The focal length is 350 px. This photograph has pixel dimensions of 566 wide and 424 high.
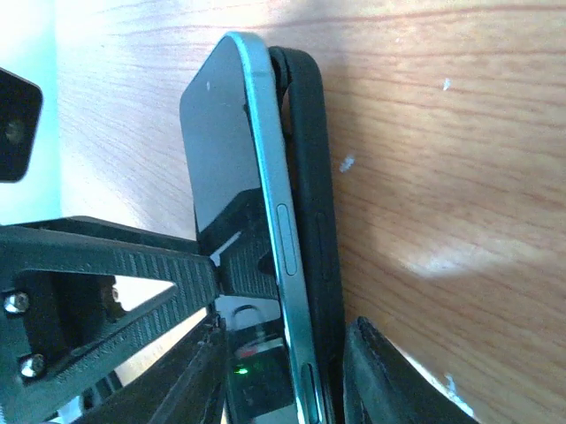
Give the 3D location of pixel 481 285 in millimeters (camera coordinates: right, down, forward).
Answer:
(46, 18, 80)

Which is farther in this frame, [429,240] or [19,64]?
[19,64]

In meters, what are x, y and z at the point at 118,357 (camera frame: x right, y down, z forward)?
(-0.055, 0.050, 0.115)

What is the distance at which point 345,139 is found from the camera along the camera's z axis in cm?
10.4

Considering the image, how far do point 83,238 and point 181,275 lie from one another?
0.035 m

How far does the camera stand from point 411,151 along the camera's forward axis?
0.089 meters

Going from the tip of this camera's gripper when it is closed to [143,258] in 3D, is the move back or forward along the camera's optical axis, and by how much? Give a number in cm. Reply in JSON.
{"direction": "forward", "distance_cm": 2.1}

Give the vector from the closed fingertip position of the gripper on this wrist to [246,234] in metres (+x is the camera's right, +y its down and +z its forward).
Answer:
(-0.012, -0.025, 0.009)

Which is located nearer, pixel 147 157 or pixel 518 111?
pixel 518 111

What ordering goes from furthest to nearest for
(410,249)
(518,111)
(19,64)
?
(19,64) → (410,249) → (518,111)

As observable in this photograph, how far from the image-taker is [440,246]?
0.086 meters

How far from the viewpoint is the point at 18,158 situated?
145 millimetres

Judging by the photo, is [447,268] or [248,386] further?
[248,386]

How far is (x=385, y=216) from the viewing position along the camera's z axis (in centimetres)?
9.7

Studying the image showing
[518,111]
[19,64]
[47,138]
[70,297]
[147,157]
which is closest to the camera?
[518,111]

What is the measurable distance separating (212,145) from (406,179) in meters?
0.065

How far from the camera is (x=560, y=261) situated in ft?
0.224

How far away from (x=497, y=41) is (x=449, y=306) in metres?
0.062

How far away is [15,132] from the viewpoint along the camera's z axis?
0.460 ft

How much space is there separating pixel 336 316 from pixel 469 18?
0.258ft

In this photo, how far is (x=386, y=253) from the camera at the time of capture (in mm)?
97

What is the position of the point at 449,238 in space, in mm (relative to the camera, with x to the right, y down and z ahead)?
(41, 7, 84)

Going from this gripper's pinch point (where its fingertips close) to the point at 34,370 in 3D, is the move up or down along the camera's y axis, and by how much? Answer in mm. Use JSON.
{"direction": "down", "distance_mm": 18}

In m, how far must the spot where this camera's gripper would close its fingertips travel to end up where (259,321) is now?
0.011

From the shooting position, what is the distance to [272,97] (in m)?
0.090

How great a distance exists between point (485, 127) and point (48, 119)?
1.694ft

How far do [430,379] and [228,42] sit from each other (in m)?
0.107
